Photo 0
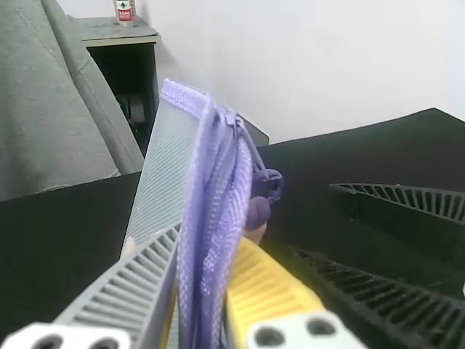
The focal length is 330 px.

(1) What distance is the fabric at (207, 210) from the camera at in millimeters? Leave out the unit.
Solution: 98
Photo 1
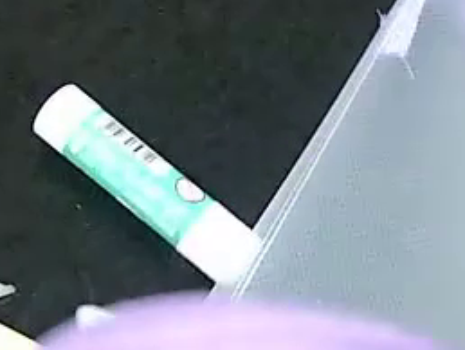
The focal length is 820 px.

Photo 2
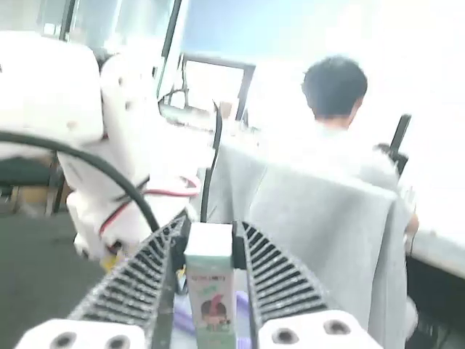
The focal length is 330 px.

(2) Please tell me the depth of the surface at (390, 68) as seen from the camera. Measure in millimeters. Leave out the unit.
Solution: 1842
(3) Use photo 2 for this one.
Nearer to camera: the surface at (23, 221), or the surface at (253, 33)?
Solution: surface at (23, 221)
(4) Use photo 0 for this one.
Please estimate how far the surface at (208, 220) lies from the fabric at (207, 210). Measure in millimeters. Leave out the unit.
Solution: 3
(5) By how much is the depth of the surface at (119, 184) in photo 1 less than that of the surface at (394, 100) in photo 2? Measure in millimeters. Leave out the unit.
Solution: 1546
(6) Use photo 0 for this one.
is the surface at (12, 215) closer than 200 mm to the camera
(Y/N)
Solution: N
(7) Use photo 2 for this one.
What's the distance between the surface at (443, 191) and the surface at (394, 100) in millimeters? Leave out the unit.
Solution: 539
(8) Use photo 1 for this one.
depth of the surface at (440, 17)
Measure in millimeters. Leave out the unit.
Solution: 306
